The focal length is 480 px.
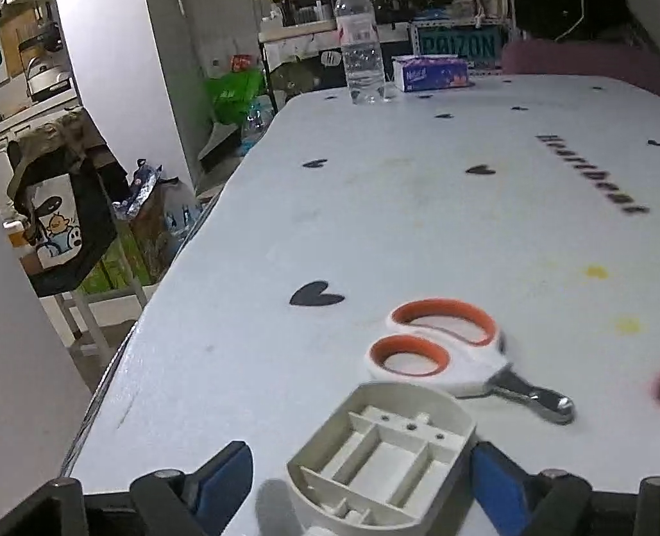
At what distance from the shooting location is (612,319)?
21.0cm

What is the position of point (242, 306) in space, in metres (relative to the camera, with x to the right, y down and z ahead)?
(-0.051, 0.022, 0.275)

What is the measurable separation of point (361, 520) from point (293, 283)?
17.7 cm

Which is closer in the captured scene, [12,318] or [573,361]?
[573,361]

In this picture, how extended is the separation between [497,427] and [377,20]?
1.911 m

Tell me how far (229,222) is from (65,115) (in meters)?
1.210

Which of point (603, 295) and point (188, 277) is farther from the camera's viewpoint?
point (188, 277)

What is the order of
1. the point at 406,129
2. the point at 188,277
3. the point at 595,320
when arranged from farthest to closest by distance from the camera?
the point at 406,129, the point at 188,277, the point at 595,320

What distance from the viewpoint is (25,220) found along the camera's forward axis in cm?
110.3

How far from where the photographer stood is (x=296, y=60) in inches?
73.85

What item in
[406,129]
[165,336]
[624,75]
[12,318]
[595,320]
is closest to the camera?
[595,320]

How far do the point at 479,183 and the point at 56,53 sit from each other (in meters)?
2.366

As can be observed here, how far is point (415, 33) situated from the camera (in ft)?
5.610

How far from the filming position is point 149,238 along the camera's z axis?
1.956m

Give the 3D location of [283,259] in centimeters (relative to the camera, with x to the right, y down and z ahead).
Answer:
(-3.1, -0.6, 31.8)

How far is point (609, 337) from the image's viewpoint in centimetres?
19.9

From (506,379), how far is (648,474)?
0.071m

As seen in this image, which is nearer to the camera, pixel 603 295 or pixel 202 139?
pixel 603 295

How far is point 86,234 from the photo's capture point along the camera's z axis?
1231 millimetres

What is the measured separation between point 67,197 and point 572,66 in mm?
1705

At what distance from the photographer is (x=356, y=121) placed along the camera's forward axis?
2.121 feet

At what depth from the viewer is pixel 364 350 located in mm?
222

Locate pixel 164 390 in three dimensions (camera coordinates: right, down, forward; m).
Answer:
(-0.083, 0.059, 0.222)
